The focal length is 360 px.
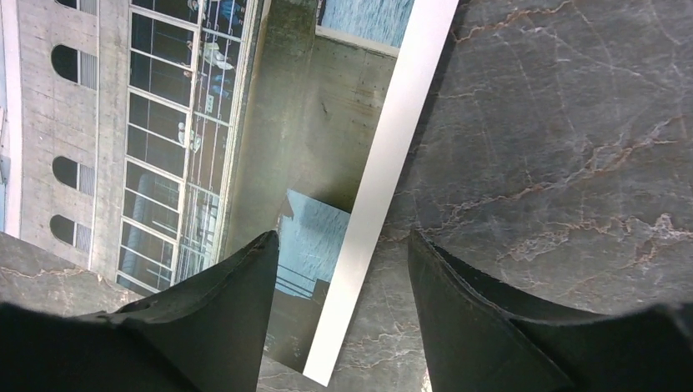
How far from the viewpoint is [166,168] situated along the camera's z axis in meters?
0.18

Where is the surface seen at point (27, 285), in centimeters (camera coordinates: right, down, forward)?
(-22.7, 6.4, 25.3)

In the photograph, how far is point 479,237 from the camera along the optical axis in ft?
0.47

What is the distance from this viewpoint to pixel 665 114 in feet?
0.38

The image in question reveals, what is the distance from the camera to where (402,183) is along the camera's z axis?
14.7 cm

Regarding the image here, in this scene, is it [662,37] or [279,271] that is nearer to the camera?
[662,37]

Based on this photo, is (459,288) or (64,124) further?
(64,124)

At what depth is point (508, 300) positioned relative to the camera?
0.08m

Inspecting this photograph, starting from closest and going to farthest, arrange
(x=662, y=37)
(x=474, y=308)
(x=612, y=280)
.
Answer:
1. (x=474, y=308)
2. (x=662, y=37)
3. (x=612, y=280)

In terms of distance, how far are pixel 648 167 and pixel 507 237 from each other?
1.99 inches

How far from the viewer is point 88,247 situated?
215mm

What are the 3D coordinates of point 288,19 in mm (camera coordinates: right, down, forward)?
(-23, -69, 140)

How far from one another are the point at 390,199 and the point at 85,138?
16.7cm

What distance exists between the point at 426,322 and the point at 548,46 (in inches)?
3.93

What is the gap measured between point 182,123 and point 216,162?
0.02 m

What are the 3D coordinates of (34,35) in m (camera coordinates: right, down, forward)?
(-0.160, -0.082, 0.183)

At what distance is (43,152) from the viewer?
0.672 ft

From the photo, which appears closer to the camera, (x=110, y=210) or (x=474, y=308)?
(x=474, y=308)

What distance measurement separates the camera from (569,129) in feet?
0.41

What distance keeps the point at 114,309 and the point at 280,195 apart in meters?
0.16

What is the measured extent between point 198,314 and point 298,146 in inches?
3.76

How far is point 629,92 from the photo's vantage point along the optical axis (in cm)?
11.6

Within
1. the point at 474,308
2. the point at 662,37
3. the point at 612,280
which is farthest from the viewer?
the point at 612,280
